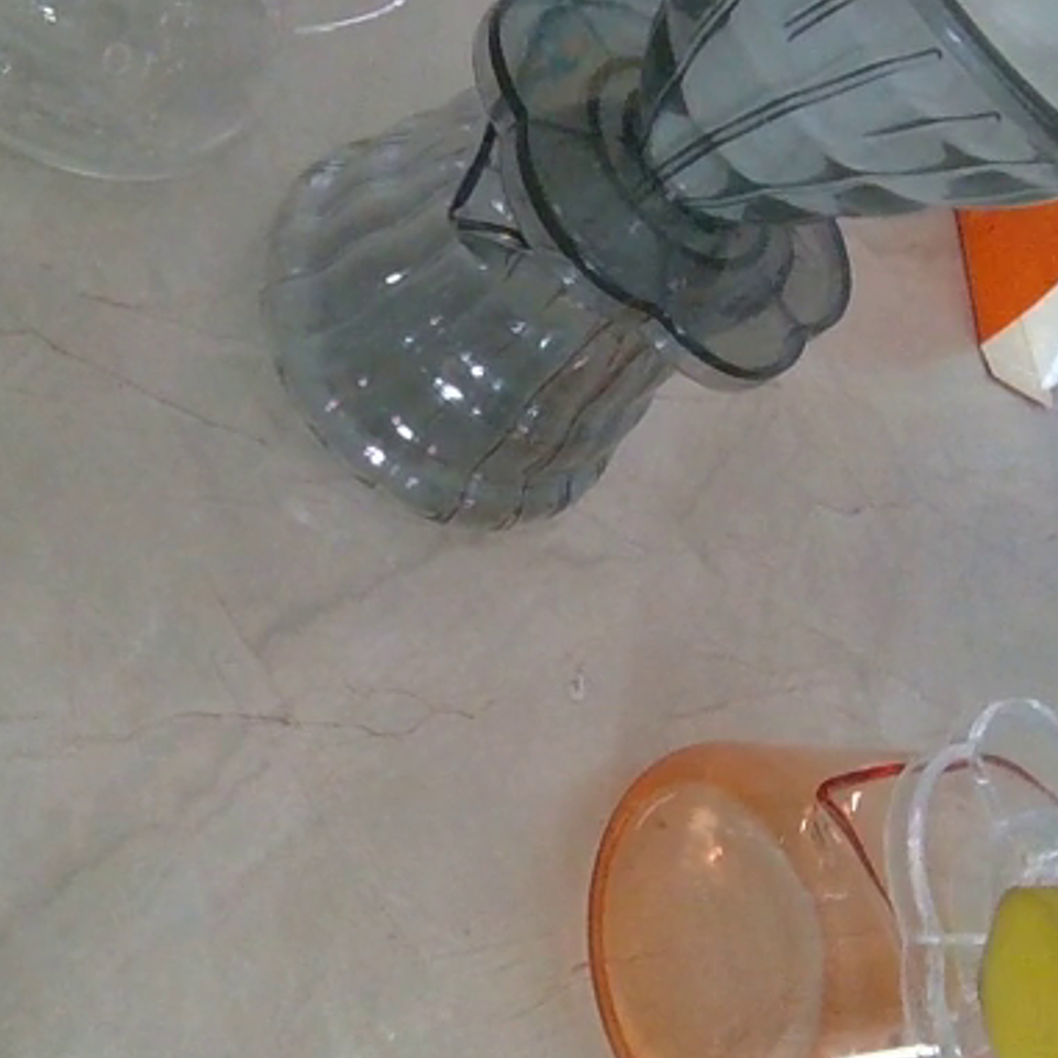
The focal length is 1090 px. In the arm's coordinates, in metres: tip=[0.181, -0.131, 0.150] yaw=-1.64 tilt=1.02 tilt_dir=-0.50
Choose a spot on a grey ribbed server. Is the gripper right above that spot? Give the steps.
Grey ribbed server: pixel (459, 340)
Where the gripper would land: (9, 993)
Gap right in the picture ≈ 0.058 m
Gap up in the picture ≈ 0.128 m
Picture right, in the arm's axes = (cos(yaw), sin(yaw)) = (cos(-1.64), sin(-1.64)) = (-0.069, -0.998)
Picture up, in the arm's axes = (-sin(yaw), cos(yaw)) = (0.998, -0.069)
Move = gap right × picture right + gap up × picture up = 0.058 × (-0.069, -0.998) + 0.128 × (0.998, -0.069) = (0.124, -0.067) m
Goal = tip + move = (0.181, -0.131) + (0.124, -0.067) = (0.305, -0.198) m
Length of the move = √(0.124² + (-0.067)²) = 0.141 m
Lined up (within 0.02 m)? 0.141 ≥ 0.02, so no
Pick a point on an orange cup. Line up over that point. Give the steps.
Orange cup: pixel (751, 981)
Where the gripper would land: (9, 993)
Gap right in the picture ≈ 0.191 m
Gap up in the picture ≈ 0.005 m
Picture right, in the arm's axes = (cos(yaw), sin(yaw)) = (cos(-1.64), sin(-1.64)) = (-0.069, -0.998)
Picture up, in the arm's axes = (-sin(yaw), cos(yaw)) = (0.998, -0.069)
Move = gap right × picture right + gap up × picture up = 0.191 × (-0.069, -0.998) + 0.005 × (0.998, -0.069) = (-0.008, -0.191) m
Goal = tip + move = (0.181, -0.131) + (-0.008, -0.191) = (0.173, -0.322) m
Length of the move = √((-0.008)² + (-0.191)²) = 0.191 m
Lined up before moving (within 0.02 m)? 0.191 ≥ 0.02, so no
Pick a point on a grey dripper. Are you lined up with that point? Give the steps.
Grey dripper: pixel (862, 34)
Where the gripper would land: (9, 993)
Gap right in the picture ≈ 0.053 m
Gap up in the picture ≈ 0.117 m
Picture right, in the arm's axes = (cos(yaw), sin(yaw)) = (cos(-1.64), sin(-1.64)) = (-0.069, -0.998)
Picture up, in the arm's axes = (-sin(yaw), cos(yaw)) = (0.998, -0.069)
Move = gap right × picture right + gap up × picture up = 0.053 × (-0.069, -0.998) + 0.117 × (0.998, -0.069) = (0.113, -0.061) m
Goal = tip + move = (0.181, -0.131) + (0.113, -0.061) = (0.294, -0.192) m
Length of the move = √(0.113² + (-0.061)²) = 0.128 m
Lined up (within 0.02 m)? 0.128 ≥ 0.02, so no
